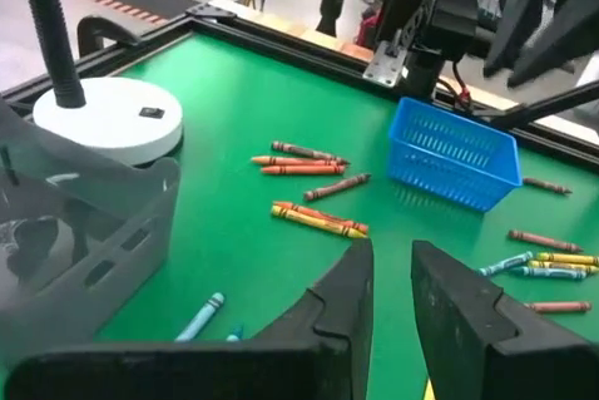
> Asked which side of the teal crayon at [516, 260] the yellow crayon at [323, 225] is on, which answer would be the truth, right or left?
left
> Taking horizontal pixel position as a number rising toward the right, does the teal crayon at [516, 260] score lower than the yellow crayon at [323, 225]?
no
